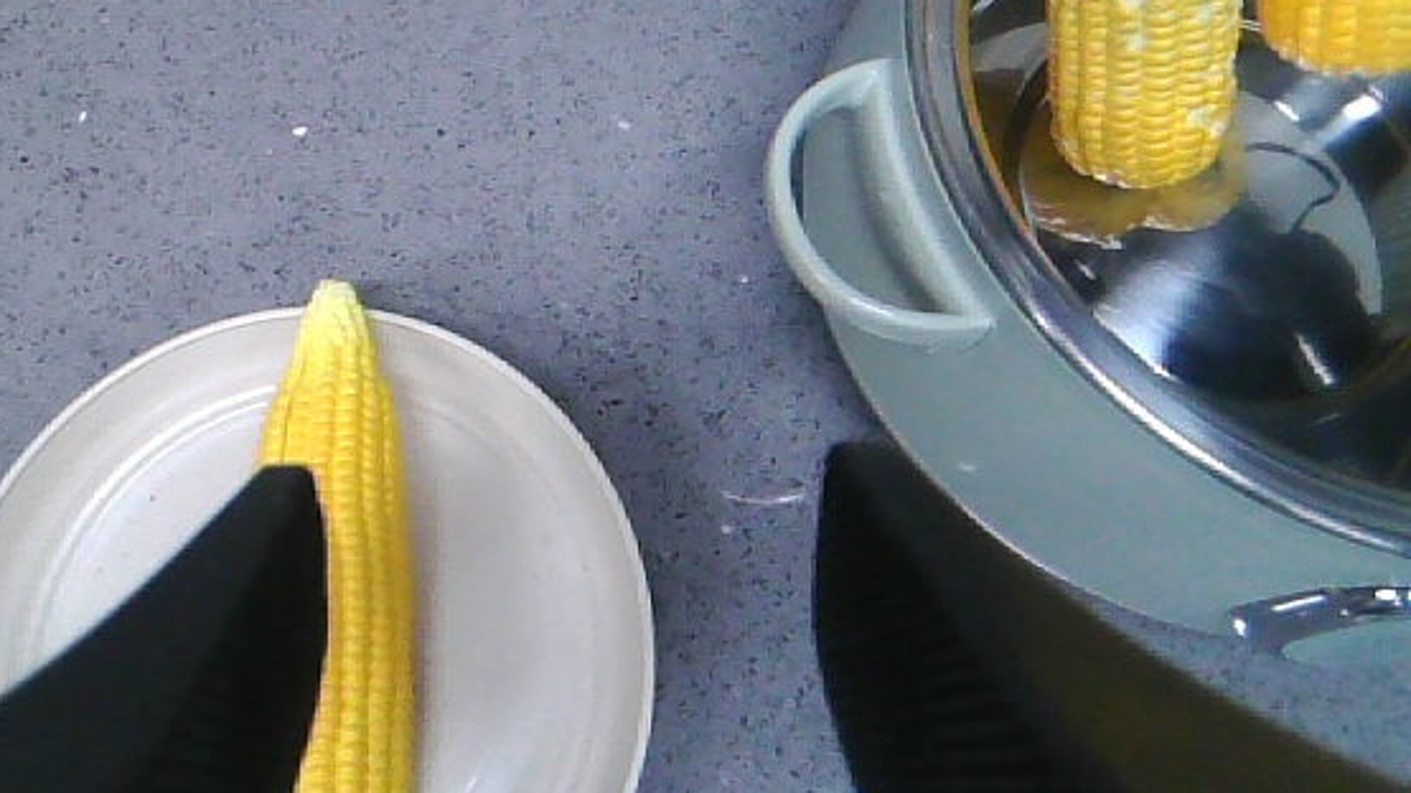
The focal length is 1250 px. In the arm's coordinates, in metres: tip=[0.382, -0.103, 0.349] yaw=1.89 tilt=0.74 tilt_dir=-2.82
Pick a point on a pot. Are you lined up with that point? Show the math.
Pot: at (1152, 387)
Spot straight below the gripper: (545, 647)
Offset right in the picture ~ 0.129 m
Offset up in the picture ~ 0.050 m
Picture right, in the arm's axes = (cos(yaw), sin(yaw)) = (cos(1.89), sin(1.89)) = (-0.314, 0.949)
Picture up, in the arm's axes = (-sin(yaw), cos(yaw)) = (-0.949, -0.314)
Move = offset right * picture right + offset up * picture up = 0.129 * (-0.314, 0.949) + 0.050 * (-0.949, -0.314) = (-0.088, 0.107) m
New position = tip + move = (0.382, -0.103) + (-0.088, 0.107) = (0.294, 0.004) m
Distance to move = sqrt((-0.088)**2 + 0.107**2) = 0.139 m
Lined up (within 0.02 m)? 0.139 >= 0.02, so no
